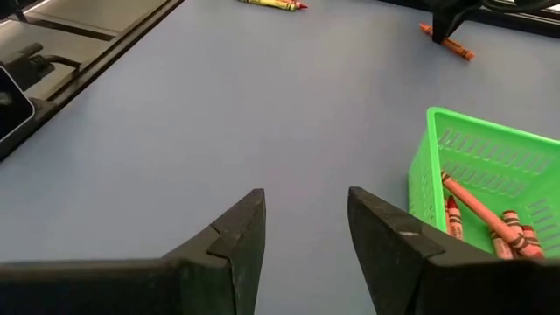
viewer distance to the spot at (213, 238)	6.7cm.
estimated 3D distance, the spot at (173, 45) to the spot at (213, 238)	30.1cm.
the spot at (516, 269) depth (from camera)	3.8cm.
